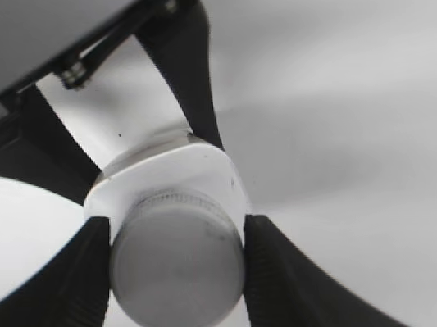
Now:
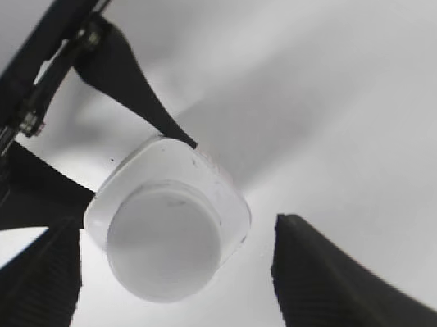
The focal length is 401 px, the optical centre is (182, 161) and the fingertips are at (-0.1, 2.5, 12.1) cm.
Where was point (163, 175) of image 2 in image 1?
[197, 186]
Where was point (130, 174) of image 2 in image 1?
[158, 169]
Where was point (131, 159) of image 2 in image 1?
[163, 152]
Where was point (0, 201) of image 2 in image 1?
[3, 143]
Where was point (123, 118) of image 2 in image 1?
[147, 96]
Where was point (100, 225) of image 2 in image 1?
[103, 209]
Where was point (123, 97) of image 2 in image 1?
[175, 80]
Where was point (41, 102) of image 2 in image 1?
[94, 55]
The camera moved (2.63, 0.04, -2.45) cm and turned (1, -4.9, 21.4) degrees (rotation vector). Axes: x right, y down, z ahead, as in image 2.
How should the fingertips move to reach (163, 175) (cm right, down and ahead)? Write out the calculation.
Match in image 1: (197, 186)
Lens distortion: small
With the camera's turn undone = (197, 186) rotated by (-1, 4.9, -21.4) degrees = (240, 179)
Disparity in x = 240 - 163 = 77 px
Pixels from centre = 240 - 182 = 58 px
Depth = (focal length * move right - pixels from centre * move ahead) / disparity = (401 * 2.63 - 58 * (-2.45)) / 77 = (1054.63 - (-142.1)) / 77 = 1196.73 / 77 = 15.5 cm
Right of the camera = (x - centre x) * depth / focal length = (163 - 182) * 15.5 / 401 = -0.7 cm
Down from the camera = (y - centre y) * depth / focal length = (175 - 161) * 15.5 / 401 = 0.5 cm
From the fingertips = (right, down, depth) - fingertips = (-0.7, 0.5, 15.5) - (-0.1, 2.5, 12.1) = (-0.6, -2.0, 3.4) cm
If I closed now, would that point be between the fingertips? no
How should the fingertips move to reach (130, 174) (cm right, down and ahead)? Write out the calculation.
Match in image 1: (158, 169)
Lens distortion: small
With the camera's turn undone = (158, 169) rotated by (-1, 4.9, -21.4) degrees = (197, 178)
Disparity in x = 197 - 130 = 67 px
Pixels from centre = 197 - 182 = 15 px
Depth = (focal length * move right - pixels from centre * move ahead) / disparity = (401 * 2.63 - 15 * (-2.45)) / 67 = (1054.63 - (-36.75)) / 67 = 1091.38 / 67 = 16.3 cm
Right of the camera = (x - centre x) * depth / focal length = (130 - 182) * 16.3 / 401 = -2.1 cm
Down from the camera = (y - centre y) * depth / focal length = (174 - 161) * 16.3 / 401 = 0.5 cm
From the fingertips = (right, down, depth) - fingertips = (-2.1, 0.5, 16.3) - (-0.1, 2.5, 12.1) = (-2.0, -2.0, 4.2) cm
If I closed now, would that point be between the fingertips? no
